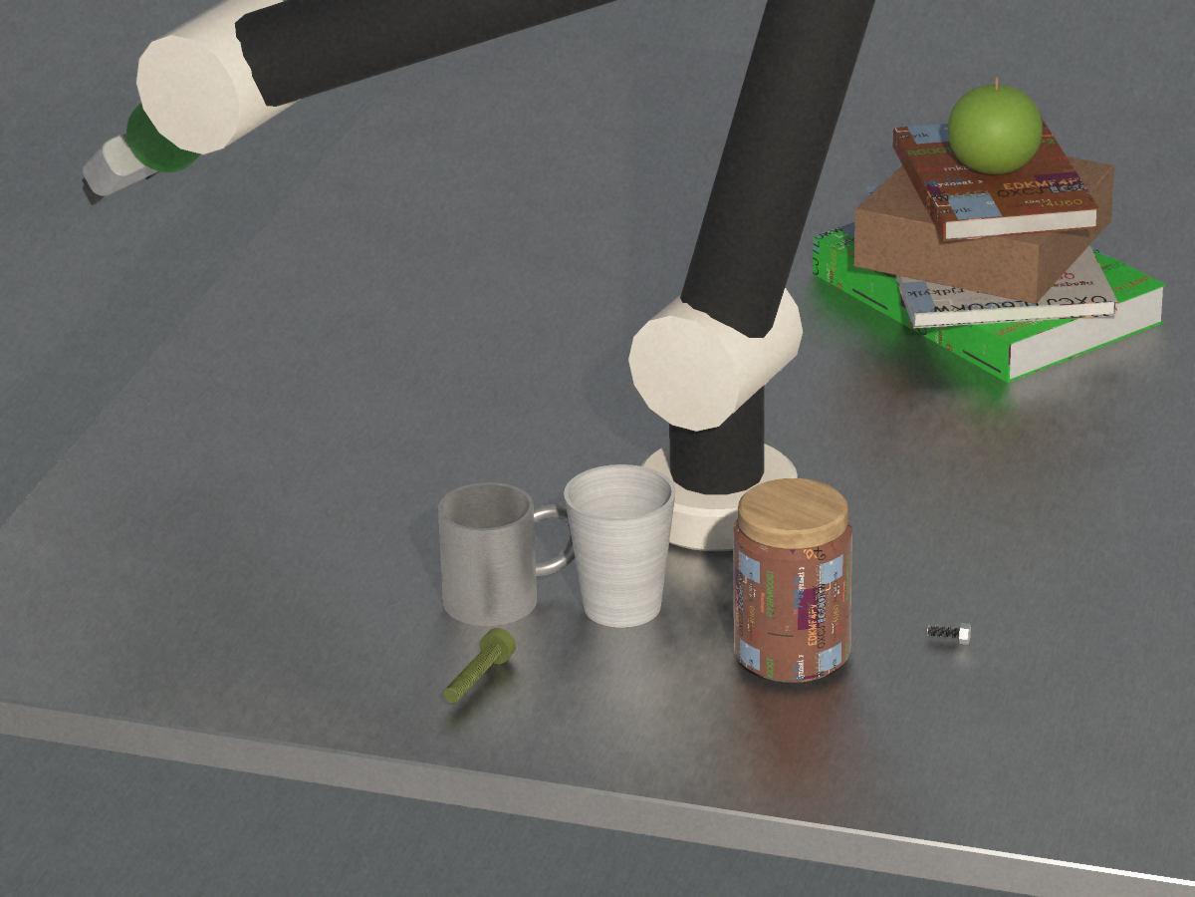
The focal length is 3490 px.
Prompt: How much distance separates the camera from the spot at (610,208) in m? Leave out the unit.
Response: 3.0

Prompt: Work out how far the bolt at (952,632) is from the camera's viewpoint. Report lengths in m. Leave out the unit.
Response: 2.4

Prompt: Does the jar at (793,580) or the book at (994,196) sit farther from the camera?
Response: book

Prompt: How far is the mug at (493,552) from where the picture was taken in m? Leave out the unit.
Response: 2.4

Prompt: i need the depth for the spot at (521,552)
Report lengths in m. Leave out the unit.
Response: 2.4

